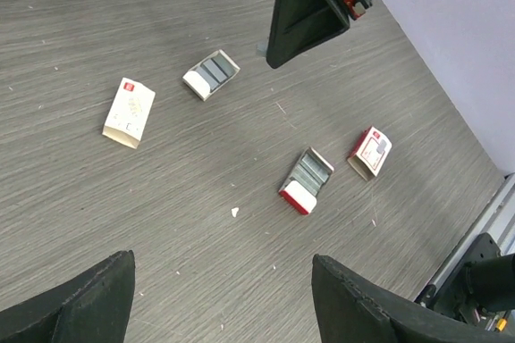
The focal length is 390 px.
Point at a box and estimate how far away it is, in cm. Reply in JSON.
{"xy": [135, 96], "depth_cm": 33.0}
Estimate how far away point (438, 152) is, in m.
0.573
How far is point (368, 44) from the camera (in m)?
0.588
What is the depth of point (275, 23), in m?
0.314
